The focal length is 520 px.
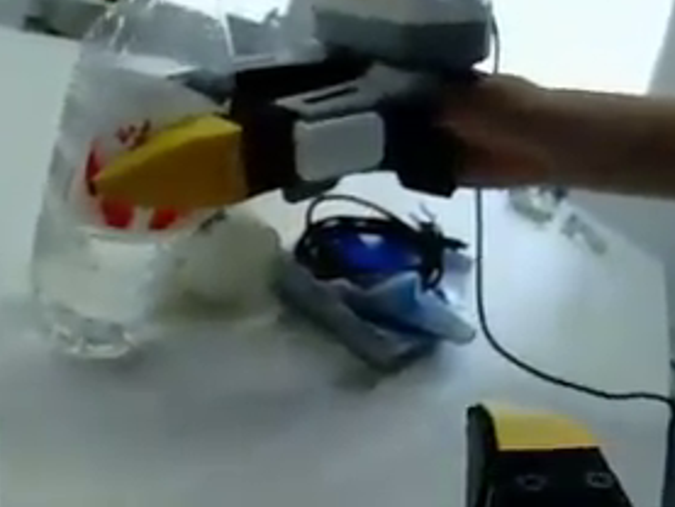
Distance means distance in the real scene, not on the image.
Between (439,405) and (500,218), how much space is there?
679 mm

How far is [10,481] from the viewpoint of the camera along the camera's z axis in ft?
0.411

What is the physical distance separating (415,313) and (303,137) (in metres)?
0.176

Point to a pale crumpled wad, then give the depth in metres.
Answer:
(227, 254), 0.248 metres

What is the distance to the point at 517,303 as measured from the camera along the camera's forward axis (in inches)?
19.60

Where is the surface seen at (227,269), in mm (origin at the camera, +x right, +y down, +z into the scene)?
(-54, 8, 254)

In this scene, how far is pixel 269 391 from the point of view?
22.9cm

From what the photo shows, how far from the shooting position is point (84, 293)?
0.582 ft

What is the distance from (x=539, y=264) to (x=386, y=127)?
0.583 metres

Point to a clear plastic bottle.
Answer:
(101,286)

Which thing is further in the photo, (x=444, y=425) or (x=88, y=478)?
(x=444, y=425)

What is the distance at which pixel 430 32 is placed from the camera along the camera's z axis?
196mm

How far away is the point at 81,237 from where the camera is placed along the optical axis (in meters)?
0.165

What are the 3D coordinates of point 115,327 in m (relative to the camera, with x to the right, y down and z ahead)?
(-0.087, 0.032, 0.193)

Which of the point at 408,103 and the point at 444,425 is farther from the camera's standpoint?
the point at 444,425

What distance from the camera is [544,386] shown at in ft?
1.157

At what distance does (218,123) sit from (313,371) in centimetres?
14.6

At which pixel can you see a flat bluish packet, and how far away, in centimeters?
(376, 308), 31.1 centimeters

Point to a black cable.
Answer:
[495,344]

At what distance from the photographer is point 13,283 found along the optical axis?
20.6 cm

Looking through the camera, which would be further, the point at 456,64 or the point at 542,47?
the point at 542,47
